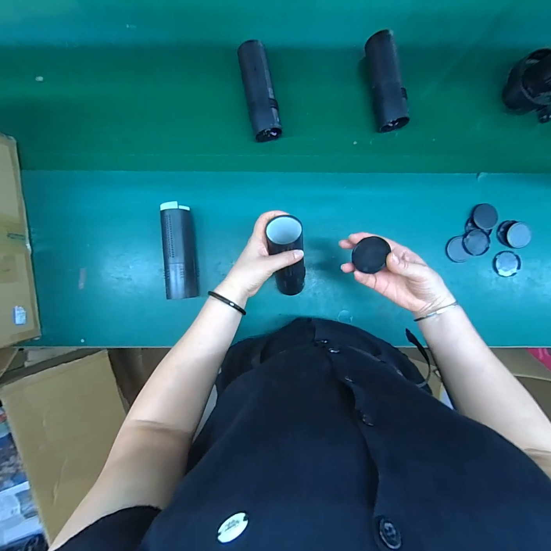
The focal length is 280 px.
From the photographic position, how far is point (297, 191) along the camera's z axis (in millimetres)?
554

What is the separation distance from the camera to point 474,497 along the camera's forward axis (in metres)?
0.161

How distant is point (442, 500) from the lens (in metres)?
0.160

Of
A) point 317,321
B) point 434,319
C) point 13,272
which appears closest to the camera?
point 434,319

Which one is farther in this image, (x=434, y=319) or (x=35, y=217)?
(x=35, y=217)

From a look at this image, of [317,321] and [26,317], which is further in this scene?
[26,317]

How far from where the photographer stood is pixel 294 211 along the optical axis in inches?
21.73

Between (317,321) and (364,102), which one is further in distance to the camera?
(364,102)

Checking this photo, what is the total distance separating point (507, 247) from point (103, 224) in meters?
0.789

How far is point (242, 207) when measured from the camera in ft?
1.818

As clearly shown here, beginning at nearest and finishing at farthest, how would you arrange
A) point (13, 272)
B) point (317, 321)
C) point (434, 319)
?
point (434, 319)
point (317, 321)
point (13, 272)

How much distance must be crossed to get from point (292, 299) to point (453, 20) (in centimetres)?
86.4

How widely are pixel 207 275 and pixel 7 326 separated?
0.346m

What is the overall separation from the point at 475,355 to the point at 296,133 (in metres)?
0.470

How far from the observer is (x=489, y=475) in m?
0.172

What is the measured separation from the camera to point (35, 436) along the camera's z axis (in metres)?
0.525

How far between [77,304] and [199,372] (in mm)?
373

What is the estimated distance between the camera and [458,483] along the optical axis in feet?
0.542

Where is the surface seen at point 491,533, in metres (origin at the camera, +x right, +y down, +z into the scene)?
(0.114, 0.136, 0.150)

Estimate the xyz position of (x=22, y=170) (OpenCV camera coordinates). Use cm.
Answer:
(-48.3, -20.0, 54.3)

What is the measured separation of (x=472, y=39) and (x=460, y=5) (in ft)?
0.310

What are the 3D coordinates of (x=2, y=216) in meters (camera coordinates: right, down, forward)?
(-0.474, -0.103, 0.494)

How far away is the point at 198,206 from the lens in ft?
1.819
